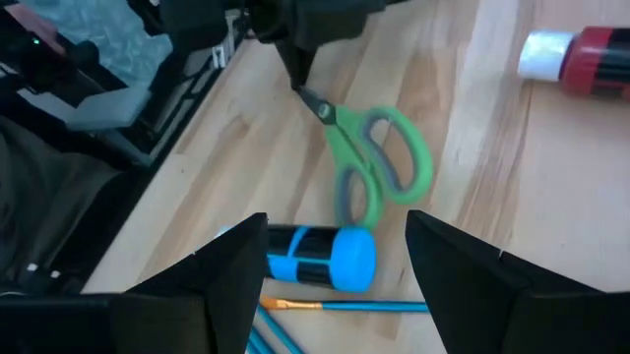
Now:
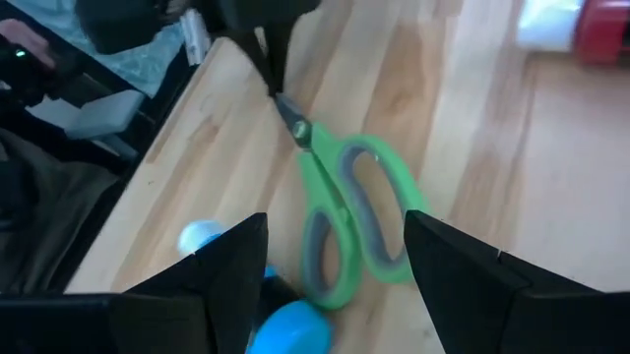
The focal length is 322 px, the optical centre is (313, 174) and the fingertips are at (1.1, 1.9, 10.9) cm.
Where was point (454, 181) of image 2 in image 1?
[465, 179]
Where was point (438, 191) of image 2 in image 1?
[452, 186]
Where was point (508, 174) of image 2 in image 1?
[508, 176]
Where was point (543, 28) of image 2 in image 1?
[538, 61]
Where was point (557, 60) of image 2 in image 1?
[548, 88]
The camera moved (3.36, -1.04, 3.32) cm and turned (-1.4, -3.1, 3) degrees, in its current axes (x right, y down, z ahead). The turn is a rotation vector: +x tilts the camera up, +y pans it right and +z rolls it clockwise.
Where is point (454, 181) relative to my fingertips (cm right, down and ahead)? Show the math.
In image 1: (465, 179)
Lens distortion: small
Without the rotation = (465, 179) rotated by (1.4, 3.1, -3) degrees = (487, 163)
Shift in x = 487 - 454 = 33 px
Pixels from centre = 487 - 313 = 174 px
Depth = (focal length · move right - pixels from centre · move ahead) / shift = (322 · 3.36 - 174 · 3.32) / 33 = (1081.92 - 577.68) / 33 = 504.24 / 33 = 15.3 cm
Right of the camera = (x - centre x) · depth / focal length = (454 - 313) · 15.3 / 322 = 6.7 cm
Down from the camera = (y - centre y) · depth / focal length = (181 - 174) · 15.3 / 322 = 0.3 cm
From the fingertips = (right, down, depth) - fingertips = (6.7, 0.3, 15.3) - (1.1, 1.9, 10.9) = (5.6, -1.6, 4.4) cm
Would the fingertips close on that exact spot? no
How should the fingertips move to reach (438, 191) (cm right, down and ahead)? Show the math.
In image 1: (452, 186)
Lens distortion: small
Without the rotation = (452, 186) rotated by (1.4, 3.1, -3) degrees = (473, 170)
Shift in x = 473 - 438 = 35 px
Pixels from centre = 473 - 313 = 160 px
Depth = (focal length · move right - pixels from centre · move ahead) / shift = (322 · 3.36 - 160 · 3.32) / 35 = (1081.92 - 531.2) / 35 = 550.72 / 35 = 15.7 cm
Right of the camera = (x - centre x) · depth / focal length = (438 - 313) · 15.7 / 322 = 6.1 cm
Down from the camera = (y - centre y) · depth / focal length = (191 - 174) · 15.7 / 322 = 0.8 cm
From the fingertips = (right, down, depth) - fingertips = (6.1, 0.8, 15.7) - (1.1, 1.9, 10.9) = (5.0, -1.1, 4.8) cm
Would the fingertips close on that exact spot? no
